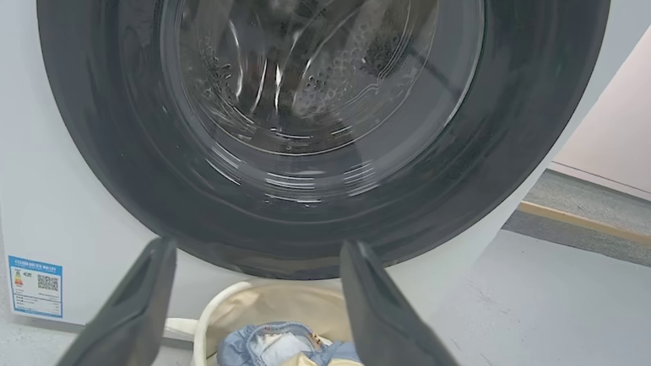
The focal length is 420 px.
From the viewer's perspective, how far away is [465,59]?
42.8 cm

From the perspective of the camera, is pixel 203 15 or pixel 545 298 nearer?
pixel 203 15

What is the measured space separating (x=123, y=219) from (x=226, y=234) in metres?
0.128

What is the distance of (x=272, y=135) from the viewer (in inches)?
18.71

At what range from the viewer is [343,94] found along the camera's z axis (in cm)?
46.4

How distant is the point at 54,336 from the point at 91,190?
0.274 m

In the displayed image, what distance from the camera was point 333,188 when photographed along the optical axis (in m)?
0.493

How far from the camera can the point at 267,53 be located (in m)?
0.431

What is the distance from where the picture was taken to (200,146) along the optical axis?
17.02 inches

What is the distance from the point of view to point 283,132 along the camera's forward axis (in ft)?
1.563

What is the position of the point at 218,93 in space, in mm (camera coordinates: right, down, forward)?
(-115, -96, 437)

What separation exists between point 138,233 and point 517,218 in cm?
129.0

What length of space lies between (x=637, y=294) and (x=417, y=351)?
1.680 meters

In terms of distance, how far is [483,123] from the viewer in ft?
1.448

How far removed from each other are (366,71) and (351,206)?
14.7cm

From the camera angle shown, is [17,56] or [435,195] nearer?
[17,56]

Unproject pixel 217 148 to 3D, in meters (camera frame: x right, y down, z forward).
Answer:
(-0.120, -0.037, 0.450)

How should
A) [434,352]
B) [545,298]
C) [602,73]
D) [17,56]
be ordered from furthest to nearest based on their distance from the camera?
[545,298]
[602,73]
[17,56]
[434,352]

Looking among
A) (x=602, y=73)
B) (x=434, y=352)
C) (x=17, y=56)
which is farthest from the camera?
(x=602, y=73)

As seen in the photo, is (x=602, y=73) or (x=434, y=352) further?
(x=602, y=73)

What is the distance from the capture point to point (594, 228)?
1.518m

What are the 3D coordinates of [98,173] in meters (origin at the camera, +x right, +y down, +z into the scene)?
(-0.227, -0.010, 0.390)

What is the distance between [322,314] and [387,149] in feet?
0.820
